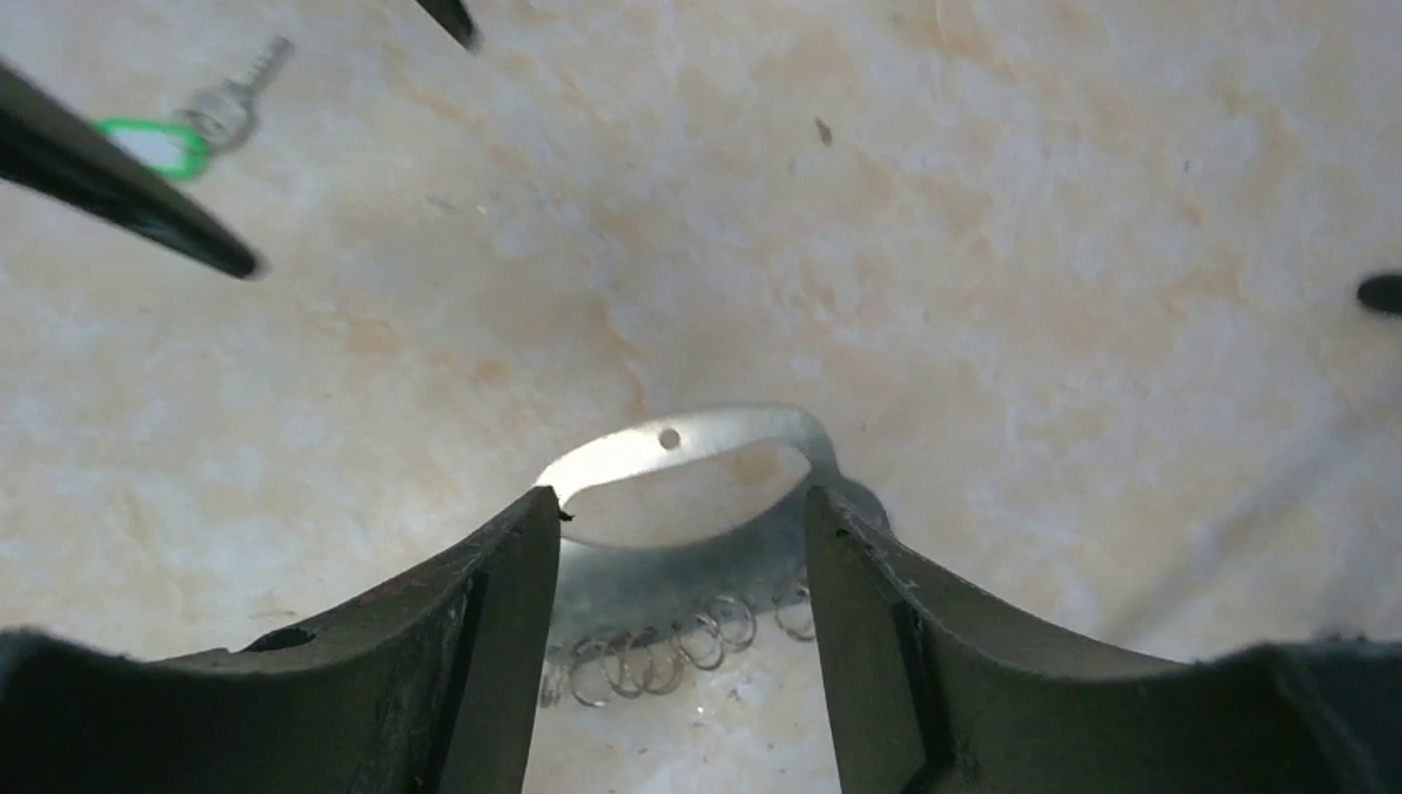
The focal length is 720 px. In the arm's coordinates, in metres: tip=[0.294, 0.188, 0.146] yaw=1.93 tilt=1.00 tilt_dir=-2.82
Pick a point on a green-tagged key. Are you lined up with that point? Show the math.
Green-tagged key: pixel (167, 148)
Spot straight below the gripper: (667, 498)
Offset right in the picture ≈ -0.204 m
Offset up in the picture ≈ 0.141 m
Picture right, in the arm's axes = (cos(yaw), sin(yaw)) = (cos(1.93), sin(1.93)) = (-0.352, 0.936)
Picture up, in the arm's axes = (-sin(yaw), cos(yaw)) = (-0.936, -0.352)
Move = offset right · picture right + offset up · picture up = -0.204 · (-0.352, 0.936) + 0.141 · (-0.936, -0.352) = (-0.060, -0.241) m
Target = tip + move = (0.294, 0.188) + (-0.060, -0.241) = (0.234, -0.053) m
Length of the move = √((-0.060)² + (-0.241)²) = 0.248 m
Lined up (within 0.02 m)? 0.248 ≥ 0.02, so no
